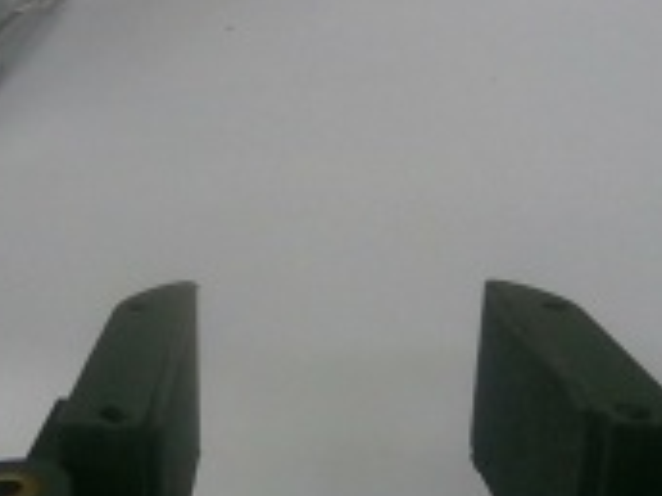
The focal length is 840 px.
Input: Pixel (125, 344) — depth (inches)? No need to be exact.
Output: 3 in
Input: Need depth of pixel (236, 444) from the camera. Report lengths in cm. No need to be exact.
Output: 18 cm
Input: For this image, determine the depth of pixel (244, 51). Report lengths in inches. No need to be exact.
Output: 12 in
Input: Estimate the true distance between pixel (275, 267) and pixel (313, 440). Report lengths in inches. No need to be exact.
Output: 2 in
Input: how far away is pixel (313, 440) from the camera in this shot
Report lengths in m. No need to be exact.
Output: 0.17 m
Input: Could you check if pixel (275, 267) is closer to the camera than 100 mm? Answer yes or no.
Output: No
